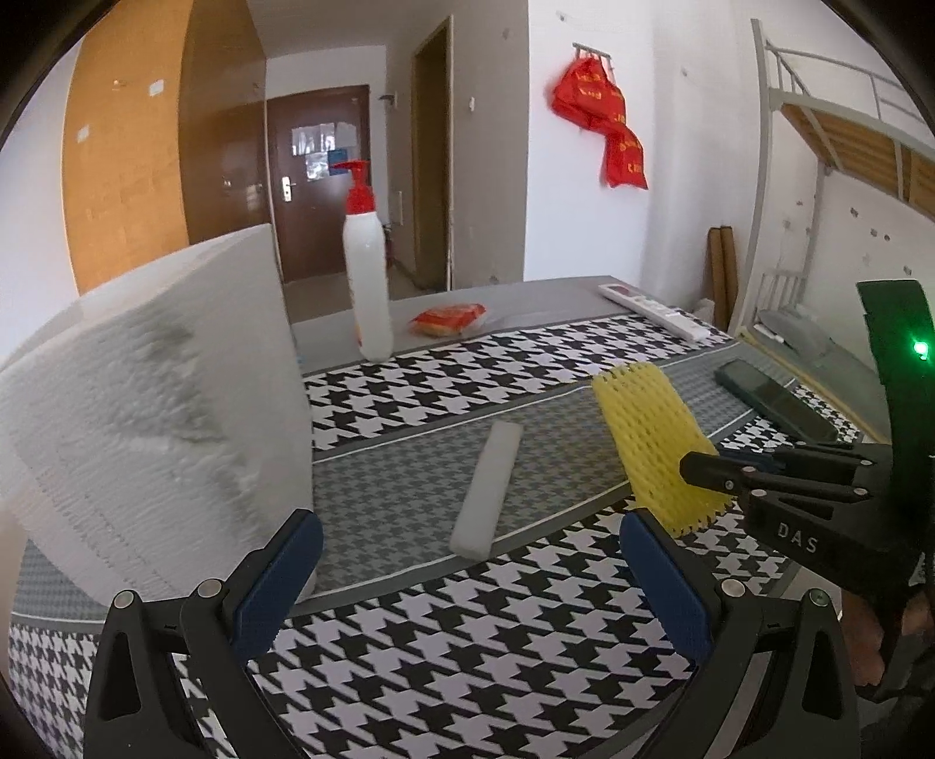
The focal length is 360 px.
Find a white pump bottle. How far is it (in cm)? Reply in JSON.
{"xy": [367, 269], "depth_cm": 29.8}
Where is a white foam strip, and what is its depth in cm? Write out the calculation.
Pixel: (488, 490)
Edge pixels: (470, 485), (505, 495)
Size in the image = √((505 − 470)² + (495 − 485)²) = 36 px
Physical size ≈ 2.2 cm
Distance = focal length × physical size / size in the image = 360 × 2.2 / 36 = 22.0 cm
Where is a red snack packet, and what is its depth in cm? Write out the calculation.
Pixel: (448, 318)
Edge pixels: (411, 323), (479, 318)
Size in the image = √((479 − 411)² + (323 − 318)²) = 68 px
Physical size ≈ 7.7 cm
Distance = focal length × physical size / size in the image = 360 × 7.7 / 68 = 40.8 cm
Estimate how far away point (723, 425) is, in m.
0.268
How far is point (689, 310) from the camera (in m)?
1.948
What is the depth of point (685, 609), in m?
0.064
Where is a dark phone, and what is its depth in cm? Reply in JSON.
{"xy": [777, 397], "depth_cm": 28.1}
